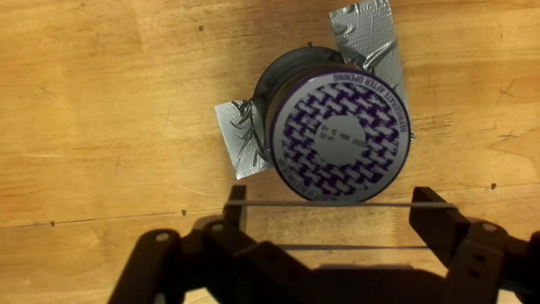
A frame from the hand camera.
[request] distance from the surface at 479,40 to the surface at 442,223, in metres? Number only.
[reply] 0.192
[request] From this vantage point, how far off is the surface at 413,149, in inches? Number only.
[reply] 10.7
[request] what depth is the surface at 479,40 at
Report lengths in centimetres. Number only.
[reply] 24.8
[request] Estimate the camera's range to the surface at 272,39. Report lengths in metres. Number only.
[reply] 0.253
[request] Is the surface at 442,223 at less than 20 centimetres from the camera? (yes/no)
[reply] yes
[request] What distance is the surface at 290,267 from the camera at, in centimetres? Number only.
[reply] 8.5
